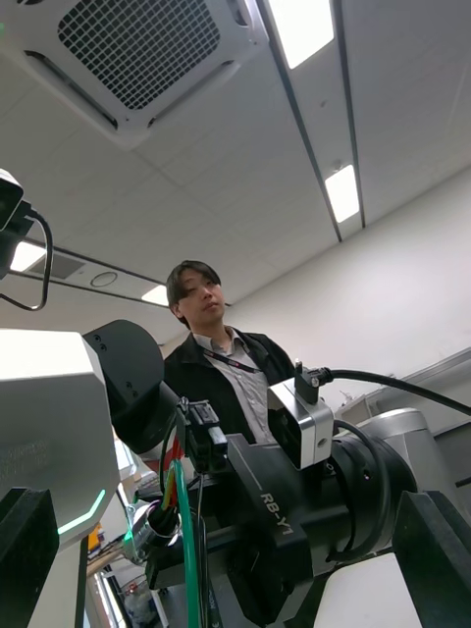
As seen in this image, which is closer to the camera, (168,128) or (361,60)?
(168,128)

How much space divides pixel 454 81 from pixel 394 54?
961 mm

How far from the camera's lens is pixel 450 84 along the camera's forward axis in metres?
3.172

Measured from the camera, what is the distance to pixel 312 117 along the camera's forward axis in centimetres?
274.1

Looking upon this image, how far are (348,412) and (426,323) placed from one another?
237.7cm

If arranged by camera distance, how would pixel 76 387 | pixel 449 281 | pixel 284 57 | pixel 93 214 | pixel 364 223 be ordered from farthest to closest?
1. pixel 364 223
2. pixel 449 281
3. pixel 93 214
4. pixel 284 57
5. pixel 76 387

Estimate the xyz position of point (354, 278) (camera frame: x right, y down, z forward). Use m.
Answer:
(1.687, -0.500, 5.221)

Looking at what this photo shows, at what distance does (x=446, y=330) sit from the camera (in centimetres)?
458.1

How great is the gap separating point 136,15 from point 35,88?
1.661ft

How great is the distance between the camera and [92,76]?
157.7cm

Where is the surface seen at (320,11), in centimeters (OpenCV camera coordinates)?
(47.1, -158.8, 199.1)

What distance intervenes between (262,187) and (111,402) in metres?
3.100

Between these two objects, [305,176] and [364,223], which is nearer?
[305,176]

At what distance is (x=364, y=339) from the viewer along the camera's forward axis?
497.6 centimetres

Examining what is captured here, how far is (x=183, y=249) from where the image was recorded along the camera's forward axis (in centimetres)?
352.3

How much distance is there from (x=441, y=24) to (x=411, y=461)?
127.49 inches

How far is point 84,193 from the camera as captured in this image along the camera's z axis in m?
2.249

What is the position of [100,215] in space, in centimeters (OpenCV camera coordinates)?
(-84.3, -65.0, 250.4)

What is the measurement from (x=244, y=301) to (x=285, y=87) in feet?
12.251

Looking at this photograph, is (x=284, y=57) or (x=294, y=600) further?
(x=284, y=57)

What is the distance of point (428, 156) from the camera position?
13.753 ft

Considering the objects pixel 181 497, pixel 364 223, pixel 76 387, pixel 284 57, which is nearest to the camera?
pixel 181 497

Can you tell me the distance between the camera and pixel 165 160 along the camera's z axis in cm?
238.0
